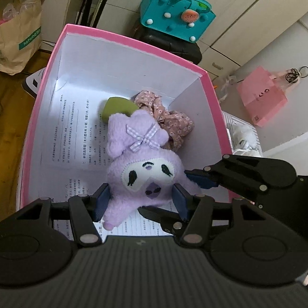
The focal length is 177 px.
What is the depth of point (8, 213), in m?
0.611
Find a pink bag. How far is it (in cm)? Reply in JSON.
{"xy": [260, 95], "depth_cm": 83.7}
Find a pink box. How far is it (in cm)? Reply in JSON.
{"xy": [132, 41], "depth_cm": 18.3}
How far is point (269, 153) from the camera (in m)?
0.858
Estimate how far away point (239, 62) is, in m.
1.009
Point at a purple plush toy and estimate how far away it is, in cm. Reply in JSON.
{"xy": [145, 166], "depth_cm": 15.6}
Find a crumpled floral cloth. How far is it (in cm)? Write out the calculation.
Location: (173, 118)
Edge pixels: (133, 100), (184, 137)
Size in pixels = √((184 - 133)² + (137 - 100)²) = 63 px
Physical size ≈ 9.2 cm
Depth = focal length · physical size / size in pixels = 177 · 9.2 / 63 = 25.8 cm
